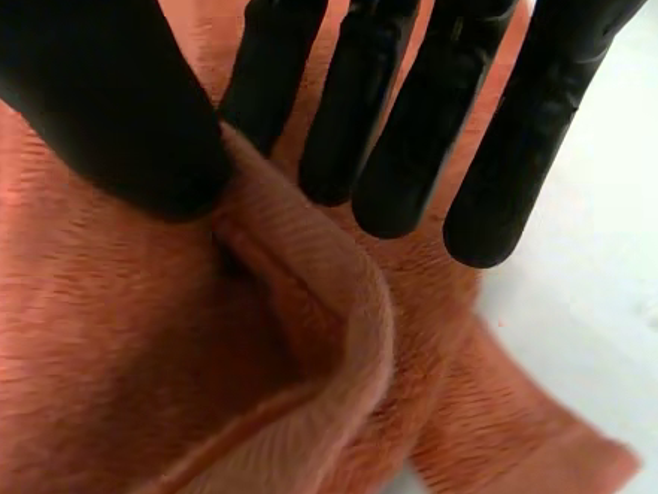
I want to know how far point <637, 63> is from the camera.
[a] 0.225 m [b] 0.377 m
b
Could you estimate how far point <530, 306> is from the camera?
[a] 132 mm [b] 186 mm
b
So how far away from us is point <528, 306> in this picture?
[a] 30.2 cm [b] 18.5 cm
b
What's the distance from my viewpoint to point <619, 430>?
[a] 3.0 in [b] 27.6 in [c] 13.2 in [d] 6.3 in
d
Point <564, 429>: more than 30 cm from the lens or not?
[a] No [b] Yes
a
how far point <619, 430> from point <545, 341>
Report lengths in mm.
30 mm
